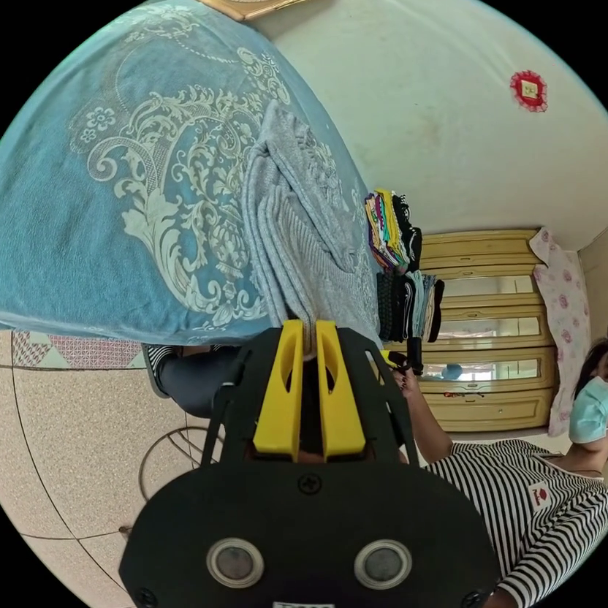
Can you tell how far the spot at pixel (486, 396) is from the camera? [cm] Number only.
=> 107.6
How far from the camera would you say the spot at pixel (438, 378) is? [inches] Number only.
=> 52.0
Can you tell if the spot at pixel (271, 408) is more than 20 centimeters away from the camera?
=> nope
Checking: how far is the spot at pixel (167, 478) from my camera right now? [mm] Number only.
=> 438
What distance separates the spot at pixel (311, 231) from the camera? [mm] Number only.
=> 397
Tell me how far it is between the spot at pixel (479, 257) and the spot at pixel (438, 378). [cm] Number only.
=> 102.6
